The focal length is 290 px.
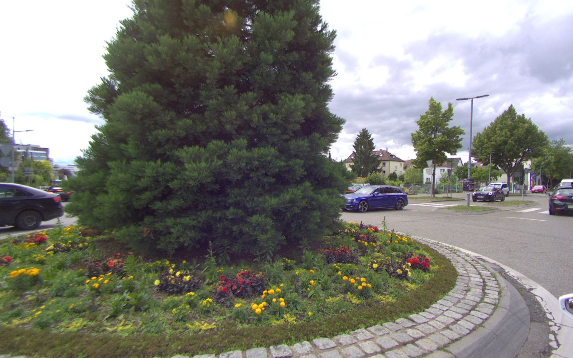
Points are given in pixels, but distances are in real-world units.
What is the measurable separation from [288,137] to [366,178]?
27.3 meters

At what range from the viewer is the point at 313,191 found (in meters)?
5.52

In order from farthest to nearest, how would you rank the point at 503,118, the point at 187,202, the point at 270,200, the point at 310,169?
the point at 503,118 → the point at 310,169 → the point at 187,202 → the point at 270,200

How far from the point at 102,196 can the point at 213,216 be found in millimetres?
1626

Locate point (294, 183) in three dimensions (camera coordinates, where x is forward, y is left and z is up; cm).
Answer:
(563, -11, -3)

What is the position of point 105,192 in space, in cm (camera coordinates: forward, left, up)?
(438, 273, -16)

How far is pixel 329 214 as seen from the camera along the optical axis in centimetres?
602

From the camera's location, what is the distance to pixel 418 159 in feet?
95.2

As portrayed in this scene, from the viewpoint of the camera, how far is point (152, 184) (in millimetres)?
4464

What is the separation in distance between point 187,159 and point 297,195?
181cm

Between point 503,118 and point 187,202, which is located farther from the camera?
point 503,118

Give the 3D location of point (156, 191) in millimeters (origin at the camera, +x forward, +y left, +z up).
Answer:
(4502, 2029, -160)

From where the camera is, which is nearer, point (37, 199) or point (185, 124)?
point (185, 124)

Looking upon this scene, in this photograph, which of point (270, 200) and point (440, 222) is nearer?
point (270, 200)

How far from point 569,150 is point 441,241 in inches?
3662

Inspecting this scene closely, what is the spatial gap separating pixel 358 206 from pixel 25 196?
13920 millimetres

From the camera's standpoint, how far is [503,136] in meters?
42.7

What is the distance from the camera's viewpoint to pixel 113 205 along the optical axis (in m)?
4.54

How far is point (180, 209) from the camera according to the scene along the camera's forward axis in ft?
15.9

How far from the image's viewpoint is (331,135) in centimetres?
709

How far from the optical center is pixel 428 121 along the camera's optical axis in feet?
95.7

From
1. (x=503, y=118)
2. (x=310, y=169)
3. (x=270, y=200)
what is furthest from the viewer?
(x=503, y=118)

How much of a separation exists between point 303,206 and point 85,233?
4.90m
